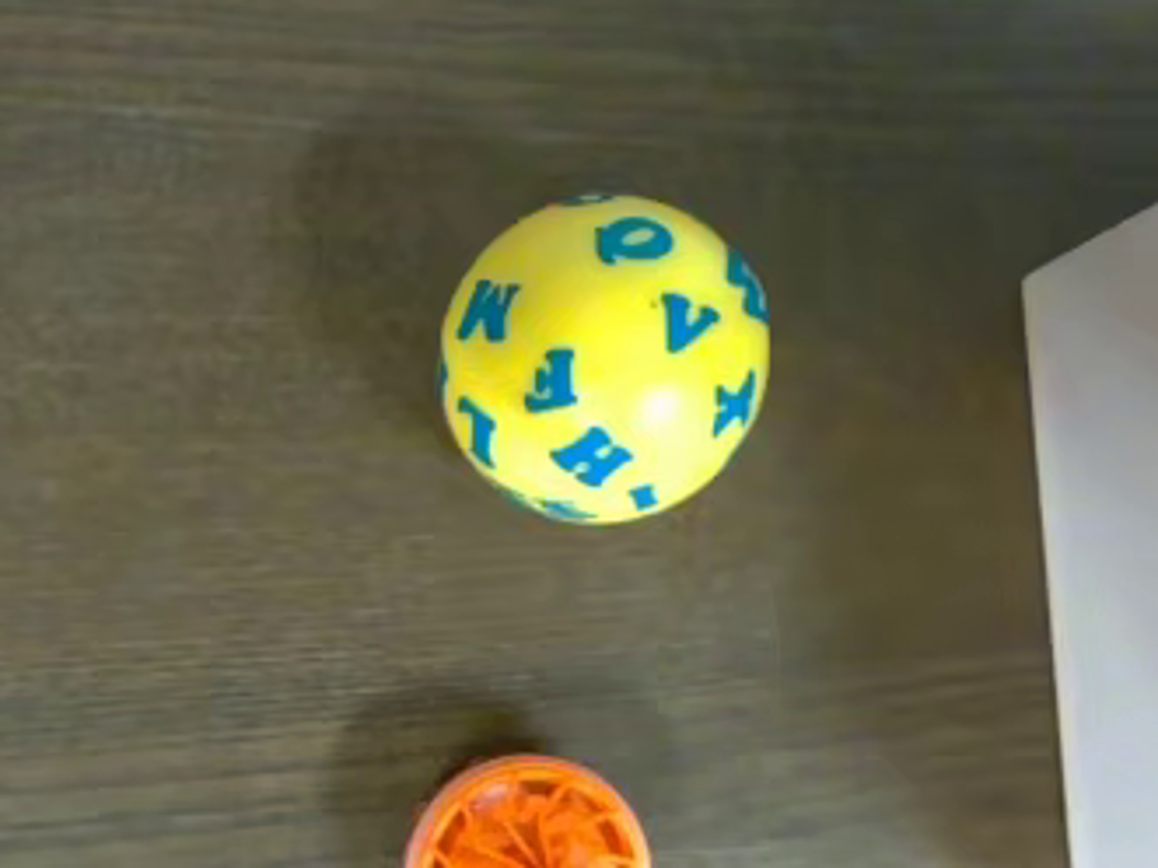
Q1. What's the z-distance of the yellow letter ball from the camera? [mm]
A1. Roughly 205 millimeters

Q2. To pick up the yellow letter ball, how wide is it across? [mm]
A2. Roughly 62 millimeters

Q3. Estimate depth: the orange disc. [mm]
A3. Roughly 233 millimeters

